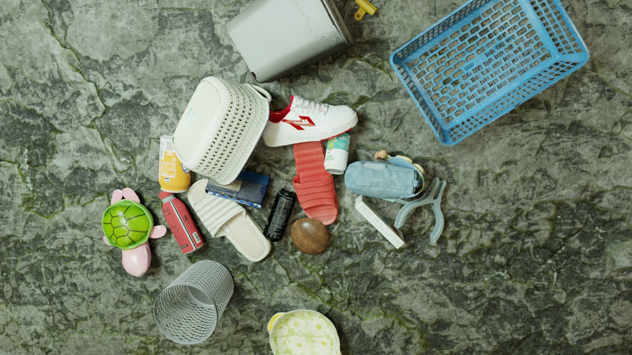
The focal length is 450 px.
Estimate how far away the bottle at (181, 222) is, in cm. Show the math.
Edge pixels: (161, 191), (193, 251)
Actual size ~ 18.2 cm
Size in the image = sqrt((193 - 161)**2 + (251 - 191)**2) = 68 px
Depth = focal length * actual size / size in the image = 450 * 18.2 / 68 = 120.4 cm
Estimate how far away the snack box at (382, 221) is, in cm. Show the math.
Edge pixels: (356, 198), (403, 245)
Actual size ~ 16.5 cm
Size in the image = sqrt((403 - 356)**2 + (245 - 198)**2) = 66 px
Depth = focal length * actual size / size in the image = 450 * 16.5 / 66 = 112.5 cm
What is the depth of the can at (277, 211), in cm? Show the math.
Edge pixels: (288, 190), (270, 240)
Actual size ~ 13.9 cm
Size in the image = sqrt((288 - 270)**2 + (240 - 190)**2) = 53 px
Depth = focal length * actual size / size in the image = 450 * 13.9 / 53 = 118.0 cm
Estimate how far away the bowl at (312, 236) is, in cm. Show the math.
Edge pixels: (291, 236), (329, 236)
Actual size ~ 9.9 cm
Size in the image = 329 - 291 = 38 px
Depth = focal length * actual size / size in the image = 450 * 9.9 / 38 = 117.2 cm
